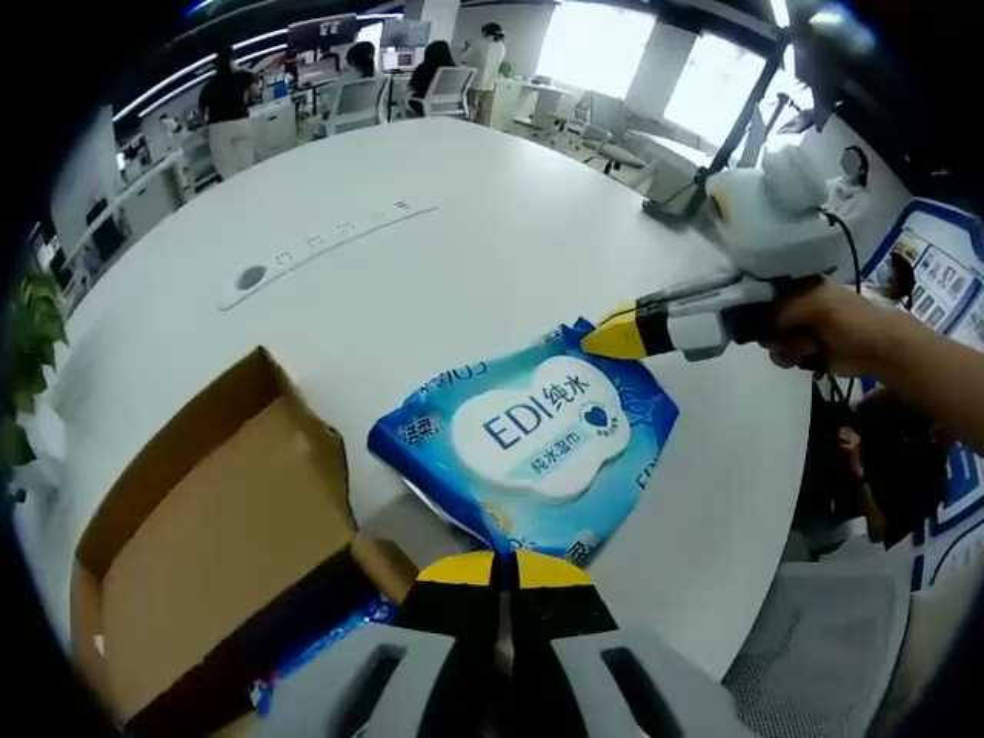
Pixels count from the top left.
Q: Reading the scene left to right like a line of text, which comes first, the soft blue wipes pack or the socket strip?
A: The socket strip
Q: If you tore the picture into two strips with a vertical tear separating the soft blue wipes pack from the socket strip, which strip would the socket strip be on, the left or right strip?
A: Left
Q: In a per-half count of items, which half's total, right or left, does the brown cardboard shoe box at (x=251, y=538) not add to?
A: Right
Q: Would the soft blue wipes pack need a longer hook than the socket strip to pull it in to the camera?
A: No
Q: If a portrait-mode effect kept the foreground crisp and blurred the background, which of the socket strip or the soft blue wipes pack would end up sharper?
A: The soft blue wipes pack
